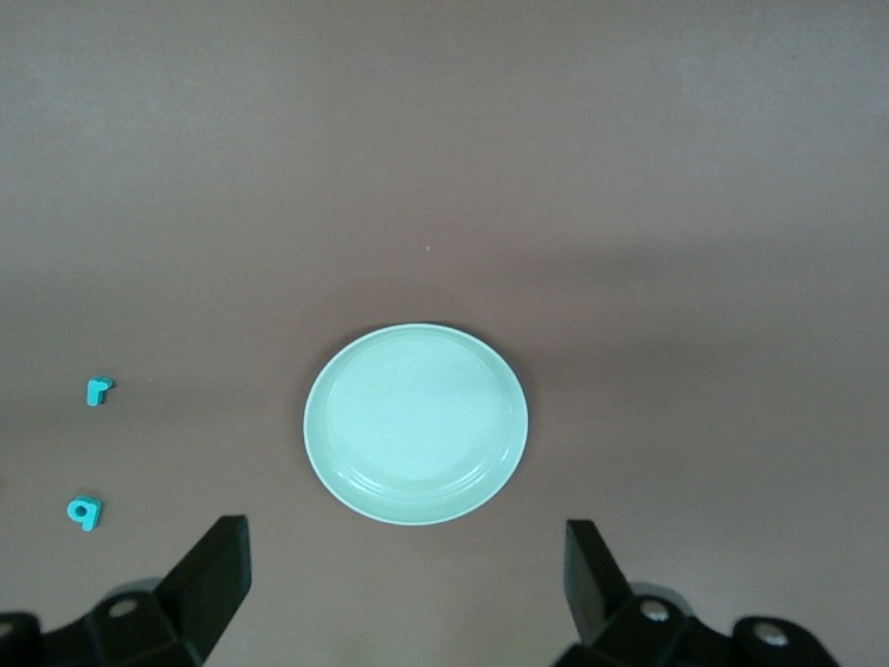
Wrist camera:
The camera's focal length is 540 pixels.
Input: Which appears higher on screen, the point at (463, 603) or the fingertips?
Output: The fingertips are higher in the image.
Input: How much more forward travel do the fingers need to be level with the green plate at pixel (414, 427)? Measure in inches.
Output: About 13.1 in, forward only.
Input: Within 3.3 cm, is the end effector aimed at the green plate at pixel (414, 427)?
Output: no
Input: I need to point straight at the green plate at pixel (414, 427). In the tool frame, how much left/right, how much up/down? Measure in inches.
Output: It's 0.7 in left and 2.5 in down in the gripper's frame.
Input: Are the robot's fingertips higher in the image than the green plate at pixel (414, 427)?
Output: No.
